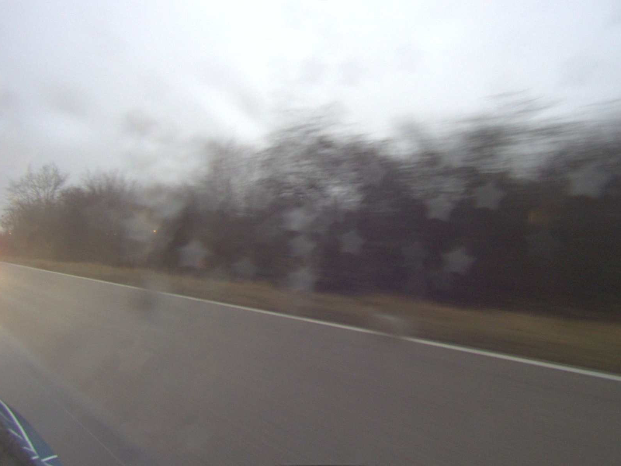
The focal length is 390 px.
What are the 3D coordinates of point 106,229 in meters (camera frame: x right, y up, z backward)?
(-13.60, 0.21, -26.45)

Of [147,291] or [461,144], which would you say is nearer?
[461,144]

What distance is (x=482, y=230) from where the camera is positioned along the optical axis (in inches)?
380

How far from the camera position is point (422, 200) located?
35.3ft

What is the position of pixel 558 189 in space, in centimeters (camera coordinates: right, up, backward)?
(520, 89, -793)

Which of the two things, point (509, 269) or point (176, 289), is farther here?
point (176, 289)

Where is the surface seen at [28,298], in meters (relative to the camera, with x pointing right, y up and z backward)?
(-7.37, -1.65, -10.42)

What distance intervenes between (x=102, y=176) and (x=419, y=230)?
27.9 meters

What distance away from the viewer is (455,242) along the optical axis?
9.39 meters

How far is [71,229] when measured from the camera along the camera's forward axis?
3291 centimetres

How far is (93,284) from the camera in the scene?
13.6 m

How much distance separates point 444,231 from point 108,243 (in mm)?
24001

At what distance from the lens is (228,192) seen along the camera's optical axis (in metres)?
21.3

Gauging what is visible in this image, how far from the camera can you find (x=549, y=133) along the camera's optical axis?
848 centimetres

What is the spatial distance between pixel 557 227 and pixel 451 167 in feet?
9.48

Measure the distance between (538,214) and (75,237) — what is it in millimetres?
33674

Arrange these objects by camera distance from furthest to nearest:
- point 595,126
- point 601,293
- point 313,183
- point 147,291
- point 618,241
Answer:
point 313,183
point 147,291
point 601,293
point 595,126
point 618,241

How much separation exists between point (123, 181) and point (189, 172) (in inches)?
384

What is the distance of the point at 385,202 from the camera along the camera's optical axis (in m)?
11.1

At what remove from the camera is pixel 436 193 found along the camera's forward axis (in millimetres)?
10022

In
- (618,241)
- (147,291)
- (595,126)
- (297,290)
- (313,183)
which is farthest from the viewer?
(313,183)

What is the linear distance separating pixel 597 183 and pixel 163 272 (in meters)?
18.7

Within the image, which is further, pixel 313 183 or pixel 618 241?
pixel 313 183
